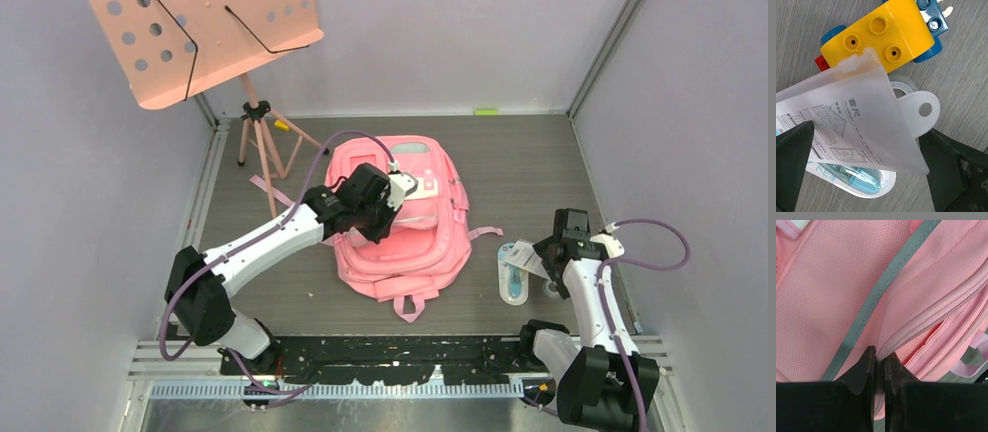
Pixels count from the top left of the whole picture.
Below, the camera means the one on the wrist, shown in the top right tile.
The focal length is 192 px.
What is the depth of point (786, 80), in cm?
20.5
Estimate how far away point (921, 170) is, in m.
0.114
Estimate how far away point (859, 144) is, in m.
0.133
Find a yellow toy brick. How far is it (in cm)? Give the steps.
Position in the image: (892, 33)
Opposite edges: (862, 18), (895, 68)
Apparent size = sqrt((895 - 862)^2 + (68 - 18)^2) = 60 px
Real size ≈ 3.1 cm
Distance = focal length * real size / apparent size = 192 * 3.1 / 60 = 9.9 cm
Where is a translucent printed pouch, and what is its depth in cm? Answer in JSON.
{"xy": [857, 111], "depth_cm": 11.5}
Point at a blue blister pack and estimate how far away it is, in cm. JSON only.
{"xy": [861, 178], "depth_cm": 21.5}
